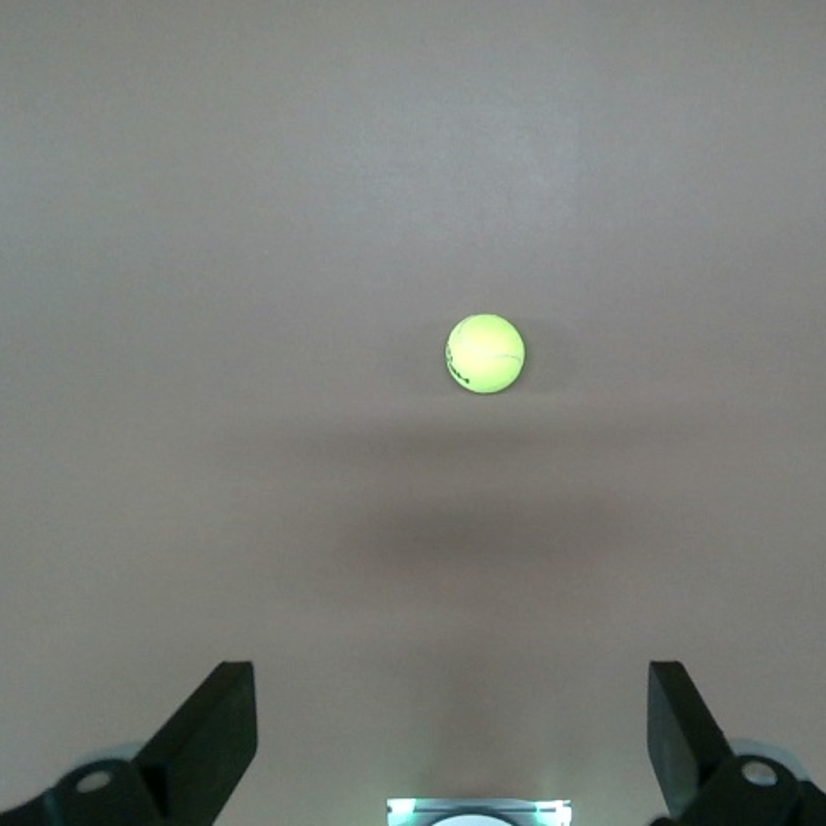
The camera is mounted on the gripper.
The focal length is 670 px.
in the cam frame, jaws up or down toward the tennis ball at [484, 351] Up.
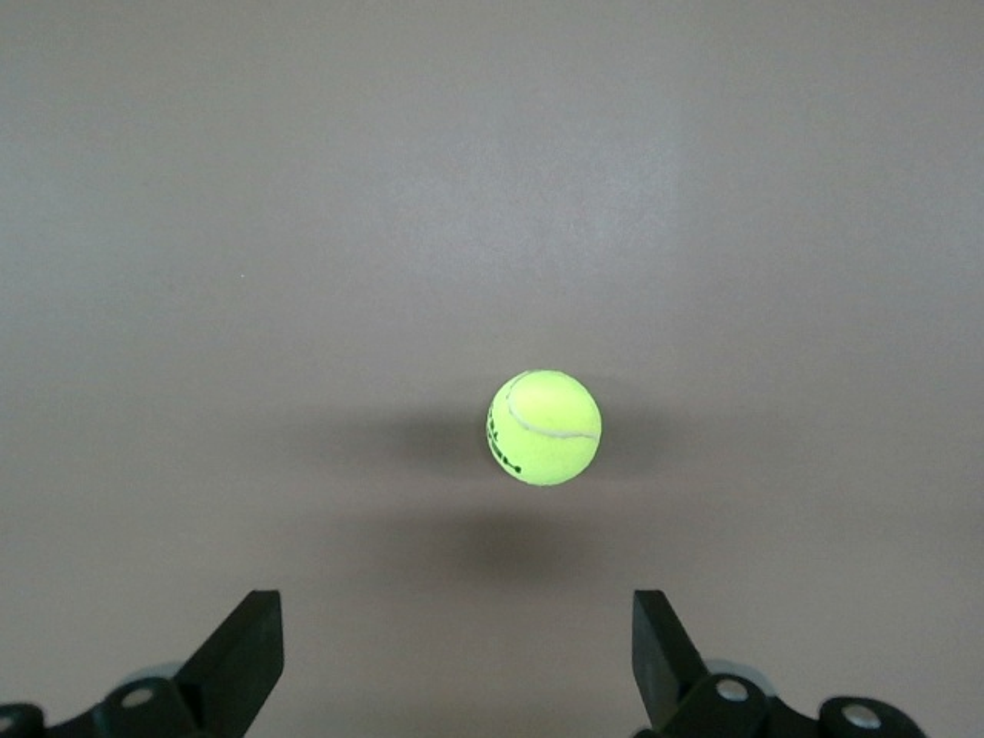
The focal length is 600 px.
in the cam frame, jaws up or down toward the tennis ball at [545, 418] Up.
